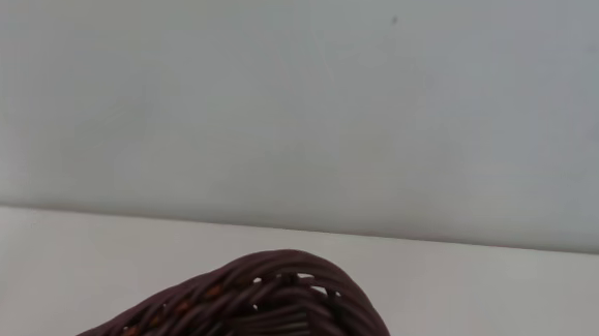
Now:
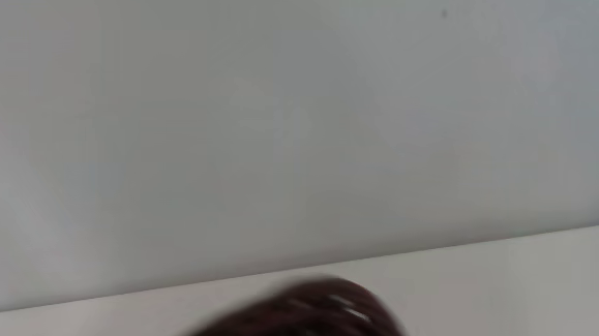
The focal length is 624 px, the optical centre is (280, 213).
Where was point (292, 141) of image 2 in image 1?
[224, 112]
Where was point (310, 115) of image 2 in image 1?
[246, 91]
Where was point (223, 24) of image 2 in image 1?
out of view
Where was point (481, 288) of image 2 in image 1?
[376, 289]
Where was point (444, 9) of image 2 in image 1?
[394, 21]
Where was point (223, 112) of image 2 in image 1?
[158, 70]
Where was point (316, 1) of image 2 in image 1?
out of view
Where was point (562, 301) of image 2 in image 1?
[445, 316]
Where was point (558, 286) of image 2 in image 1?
[445, 301]
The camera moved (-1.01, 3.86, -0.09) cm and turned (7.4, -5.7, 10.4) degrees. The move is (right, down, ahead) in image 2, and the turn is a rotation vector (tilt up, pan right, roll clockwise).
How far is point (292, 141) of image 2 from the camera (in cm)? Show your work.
In image 1: (224, 112)
Lens distortion: small
Corrected for the turn = (224, 112) rotated by (-7.4, 5.7, -10.4) degrees = (276, 199)
Parallax in y = 199 − 141 = 58 px
Pixels from centre = 199 − 213 = -14 px
Depth = (focal length × move down − pixels from centre × move ahead) ÷ parallax = (624 × 3.86 − (-14) × (-0.09)) ÷ 58 = (2408.64 − 1.26) ÷ 58 = 2407.38 ÷ 58 = 41.5 cm
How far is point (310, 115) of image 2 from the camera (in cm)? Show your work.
In image 1: (246, 91)
Lens distortion: small
Corrected for the turn = (246, 91) rotated by (-7.4, 5.7, -10.4) degrees = (294, 175)
Parallax in y = 175 − 115 = 60 px
Pixels from centre = 175 − 213 = -38 px
Depth = (focal length × move down − pixels from centre × move ahead) ÷ parallax = (624 × 3.86 − (-38) × (-0.09)) ÷ 60 = (2408.64 − 3.42) ÷ 60 = 2405.22 ÷ 60 = 40.1 cm
